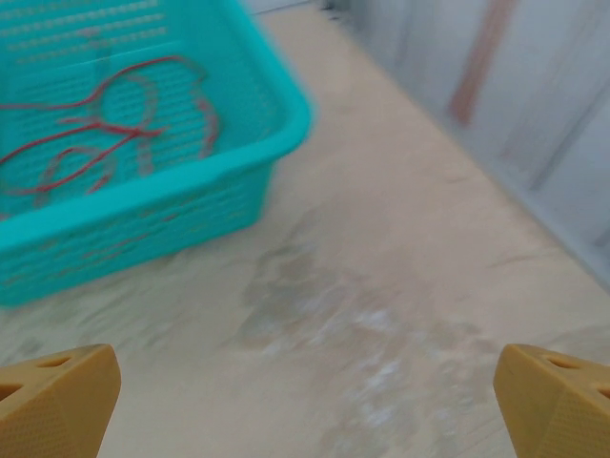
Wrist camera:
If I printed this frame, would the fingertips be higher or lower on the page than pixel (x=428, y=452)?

Higher

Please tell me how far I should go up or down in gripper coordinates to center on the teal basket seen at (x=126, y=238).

32 millimeters down

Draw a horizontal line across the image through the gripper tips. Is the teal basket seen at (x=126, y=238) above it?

Yes

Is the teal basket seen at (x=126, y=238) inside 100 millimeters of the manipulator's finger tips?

No

